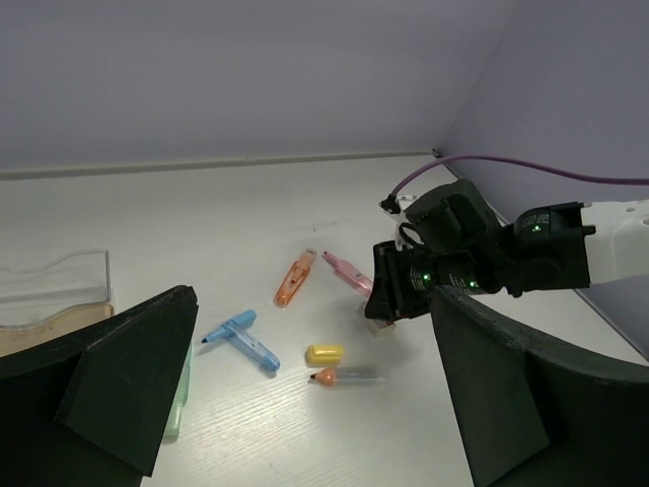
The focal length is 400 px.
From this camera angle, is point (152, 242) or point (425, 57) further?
point (425, 57)

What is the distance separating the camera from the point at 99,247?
530 mm

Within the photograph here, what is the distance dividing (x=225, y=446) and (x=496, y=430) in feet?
1.241

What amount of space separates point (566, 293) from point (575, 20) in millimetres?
518

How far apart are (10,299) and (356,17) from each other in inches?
26.22

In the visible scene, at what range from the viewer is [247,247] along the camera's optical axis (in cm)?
60.6

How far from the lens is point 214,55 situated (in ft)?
2.051

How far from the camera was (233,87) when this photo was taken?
2.230 ft

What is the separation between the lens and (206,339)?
469 millimetres

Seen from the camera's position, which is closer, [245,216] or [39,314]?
[39,314]

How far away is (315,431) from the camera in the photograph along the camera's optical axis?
443 mm

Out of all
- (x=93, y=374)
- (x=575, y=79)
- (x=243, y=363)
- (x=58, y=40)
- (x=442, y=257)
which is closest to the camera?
(x=93, y=374)

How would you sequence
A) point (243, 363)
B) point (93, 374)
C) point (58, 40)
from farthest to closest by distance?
point (58, 40) > point (243, 363) > point (93, 374)

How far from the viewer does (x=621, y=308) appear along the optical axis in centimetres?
76.0

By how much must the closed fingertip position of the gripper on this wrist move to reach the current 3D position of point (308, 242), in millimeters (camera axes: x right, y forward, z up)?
(-25, 503, 27)

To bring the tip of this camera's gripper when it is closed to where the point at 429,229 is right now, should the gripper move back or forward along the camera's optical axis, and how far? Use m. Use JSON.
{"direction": "forward", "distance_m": 0.247}

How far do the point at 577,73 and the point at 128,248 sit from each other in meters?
0.853

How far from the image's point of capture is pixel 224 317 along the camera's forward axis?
0.510 m

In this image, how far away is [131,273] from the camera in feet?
1.692

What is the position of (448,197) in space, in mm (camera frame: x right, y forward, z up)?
(116, 380, 50)

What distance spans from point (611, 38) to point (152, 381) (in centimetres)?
90.7

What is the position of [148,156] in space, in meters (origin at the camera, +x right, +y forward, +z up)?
(-0.316, 0.697, 0.163)

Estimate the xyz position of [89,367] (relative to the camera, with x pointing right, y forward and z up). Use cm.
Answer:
(-5.2, 8.5, -2.6)

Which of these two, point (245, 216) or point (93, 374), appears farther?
point (245, 216)

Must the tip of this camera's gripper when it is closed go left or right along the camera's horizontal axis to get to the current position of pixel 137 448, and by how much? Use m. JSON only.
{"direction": "left", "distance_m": 0.046}

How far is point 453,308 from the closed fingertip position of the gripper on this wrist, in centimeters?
5.2

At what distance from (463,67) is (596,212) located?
66.4cm
